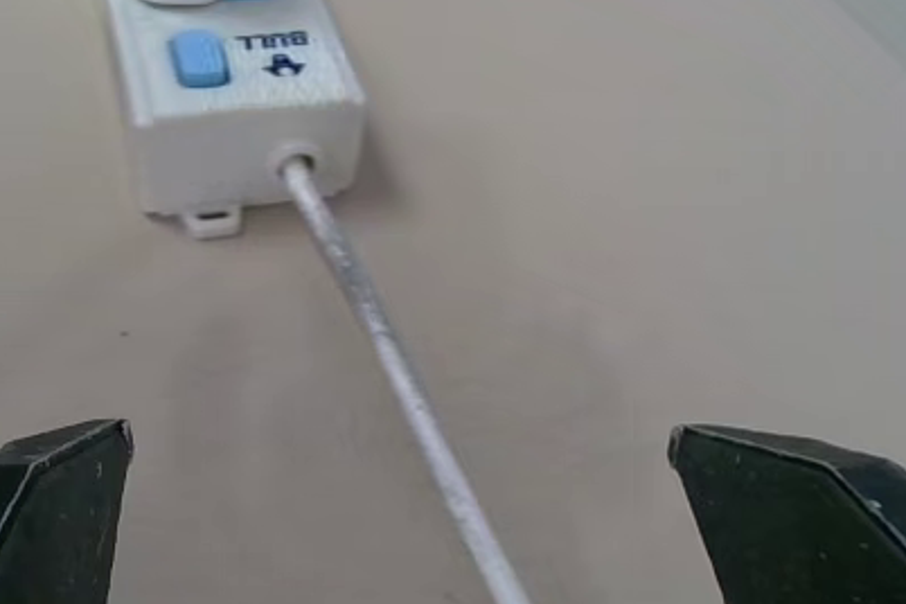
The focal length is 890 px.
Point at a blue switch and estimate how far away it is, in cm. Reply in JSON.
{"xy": [199, 61], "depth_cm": 22.0}
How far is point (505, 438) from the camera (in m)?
0.213
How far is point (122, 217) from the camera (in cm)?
23.9
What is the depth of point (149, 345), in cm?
21.7
